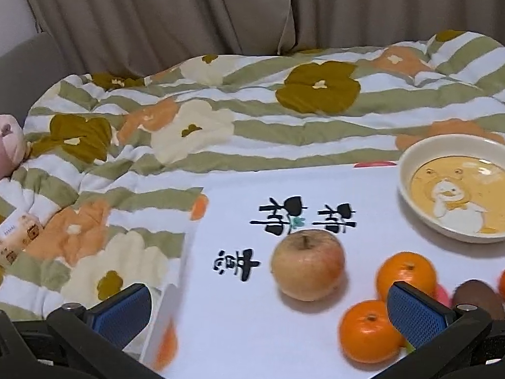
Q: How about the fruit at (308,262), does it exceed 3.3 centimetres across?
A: yes
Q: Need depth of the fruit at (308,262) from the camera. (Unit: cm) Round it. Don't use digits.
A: thirty-three centimetres
